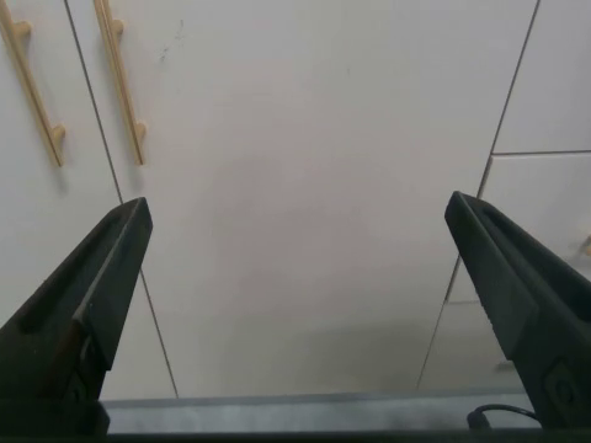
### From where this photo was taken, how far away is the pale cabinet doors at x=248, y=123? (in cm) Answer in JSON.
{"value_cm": 39.0}

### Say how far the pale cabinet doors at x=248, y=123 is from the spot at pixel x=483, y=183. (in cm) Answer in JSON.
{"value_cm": 26.9}

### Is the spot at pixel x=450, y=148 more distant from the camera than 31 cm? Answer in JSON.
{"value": true}

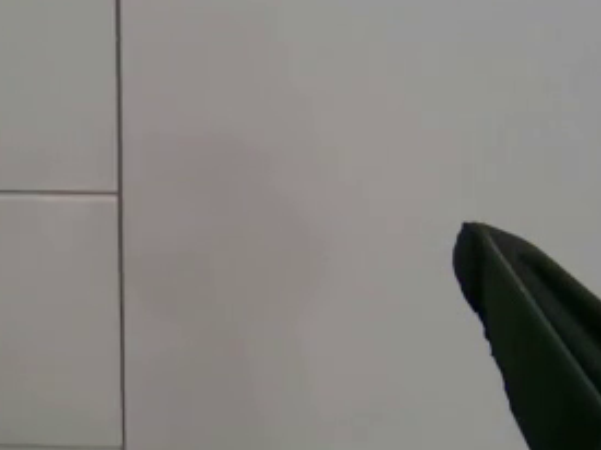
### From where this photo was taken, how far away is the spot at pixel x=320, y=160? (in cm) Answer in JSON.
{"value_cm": 41.7}

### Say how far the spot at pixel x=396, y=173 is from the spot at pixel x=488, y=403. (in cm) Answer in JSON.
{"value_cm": 22.1}

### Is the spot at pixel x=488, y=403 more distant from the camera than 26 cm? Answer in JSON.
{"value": true}

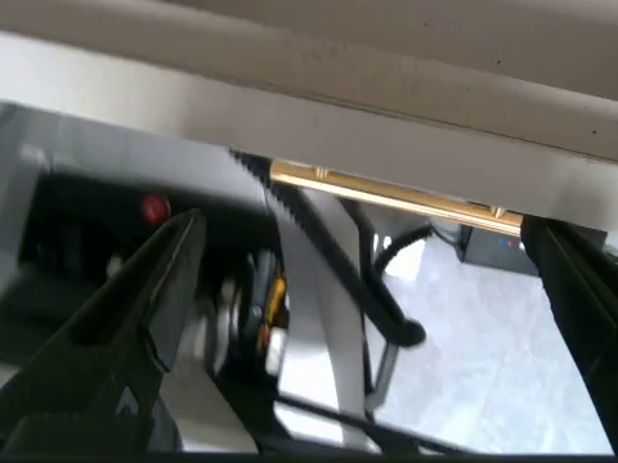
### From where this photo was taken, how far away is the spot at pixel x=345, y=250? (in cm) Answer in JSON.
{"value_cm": 48.7}

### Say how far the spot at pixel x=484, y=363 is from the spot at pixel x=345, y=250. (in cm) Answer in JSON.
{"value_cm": 52.9}

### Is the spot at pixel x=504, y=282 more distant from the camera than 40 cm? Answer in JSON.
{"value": true}

